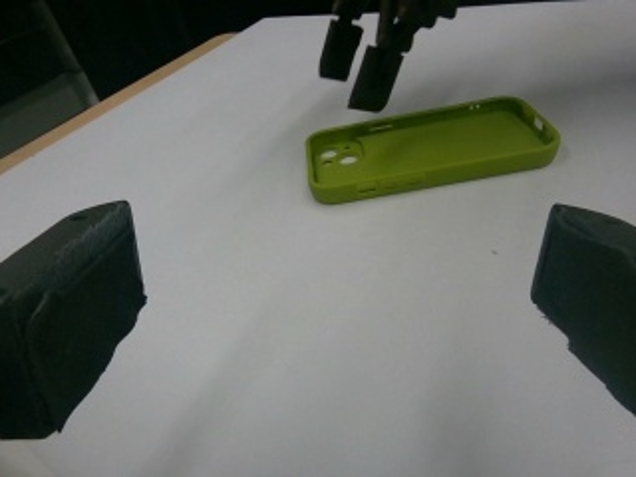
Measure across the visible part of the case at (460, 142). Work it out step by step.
Physical size ~ 15.5 cm
Opposite edges: (309, 171), (551, 126)
Size in the image = sqrt((551 - 309)**2 + (171 - 126)**2) = 246 px
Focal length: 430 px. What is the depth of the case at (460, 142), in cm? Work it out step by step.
Distance from the camera = focal length * physical size / size in the image = 430 * 15.5 / 246 = 27.1 cm
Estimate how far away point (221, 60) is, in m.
0.54
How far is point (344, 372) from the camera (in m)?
0.18
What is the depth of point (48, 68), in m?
1.73
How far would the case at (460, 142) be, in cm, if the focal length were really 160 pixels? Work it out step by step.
Distance from the camera = focal length * physical size / size in the image = 160 * 15.5 / 246 = 10.1 cm
